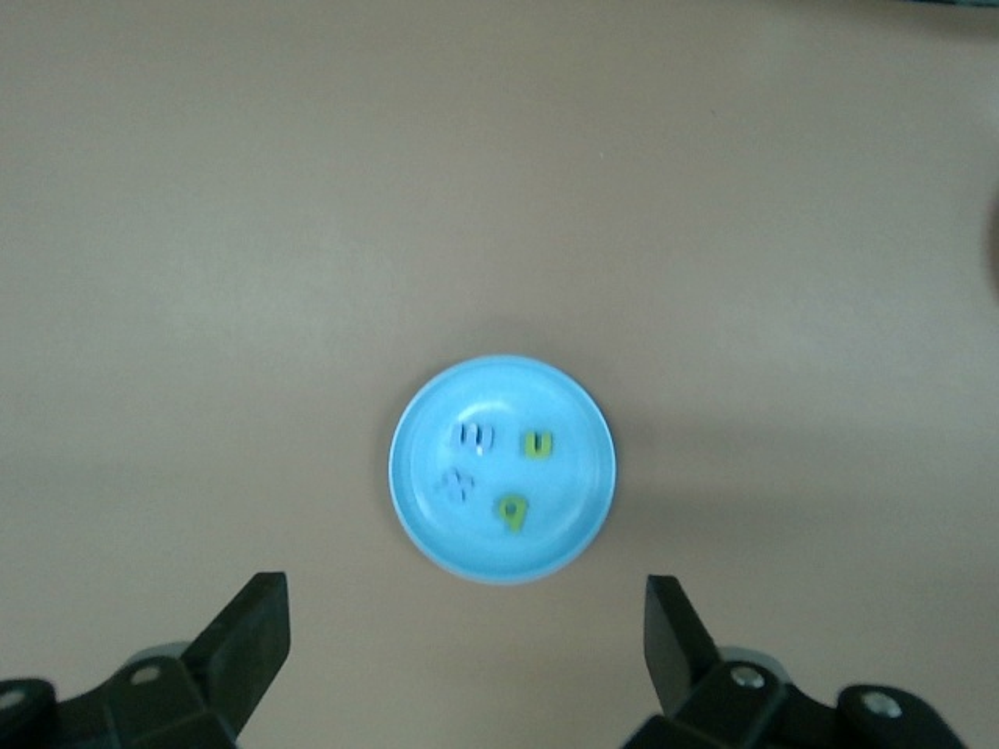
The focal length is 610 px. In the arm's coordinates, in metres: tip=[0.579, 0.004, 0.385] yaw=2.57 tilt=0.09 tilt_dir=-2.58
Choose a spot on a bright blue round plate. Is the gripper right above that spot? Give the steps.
Bright blue round plate: at (501, 459)
Spot straight below the gripper: (477, 448)
Offset right in the picture ~ 0.022 m
Offset up in the picture ~ -0.011 m
Picture right, in the arm's axes = (cos(yaw), sin(yaw)) = (cos(2.57), sin(2.57)) = (-0.841, 0.541)
Picture up, in the arm's axes = (-sin(yaw), cos(yaw)) = (-0.541, -0.841)
Move = offset right * picture right + offset up * picture up = 0.022 * (-0.841, 0.541) + (-0.011) * (-0.541, -0.841) = (-0.013, 0.021) m
Target = tip + move = (0.579, 0.004) + (-0.013, 0.021) = (0.566, 0.025) m
Distance to move = sqrt((-0.013)**2 + 0.021**2) = 0.025 m
Lined up (within 0.02 m)? 0.025 >= 0.02, so no
